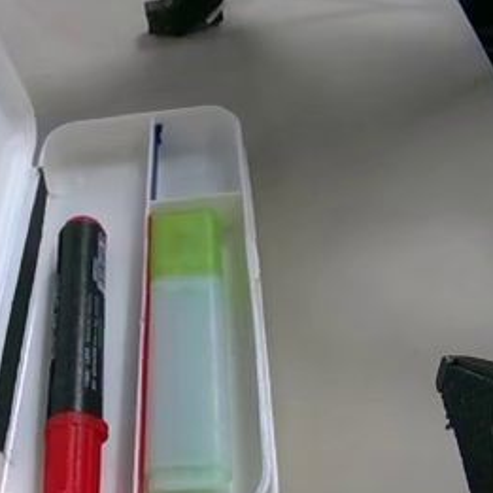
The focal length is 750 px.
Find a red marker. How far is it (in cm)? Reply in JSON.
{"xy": [76, 357], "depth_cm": 23.5}
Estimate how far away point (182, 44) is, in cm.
38.1
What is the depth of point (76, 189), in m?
0.312
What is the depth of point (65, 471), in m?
0.213
